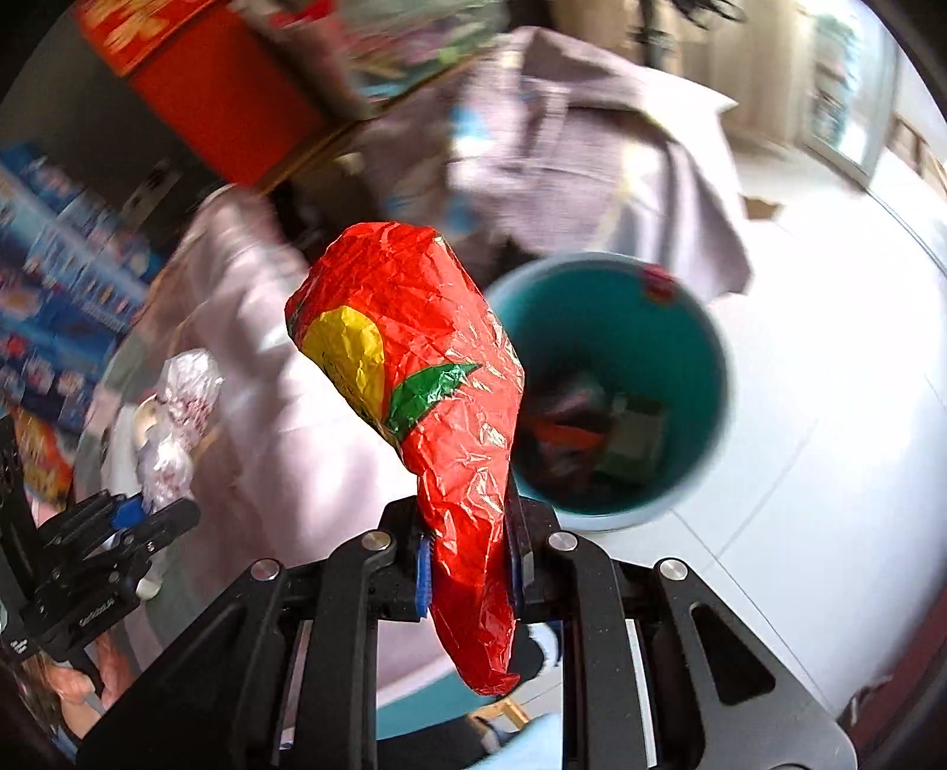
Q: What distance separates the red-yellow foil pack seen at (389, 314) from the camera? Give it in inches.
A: 4
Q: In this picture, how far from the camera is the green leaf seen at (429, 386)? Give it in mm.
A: 96
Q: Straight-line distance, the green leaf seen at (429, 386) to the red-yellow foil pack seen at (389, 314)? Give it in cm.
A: 3
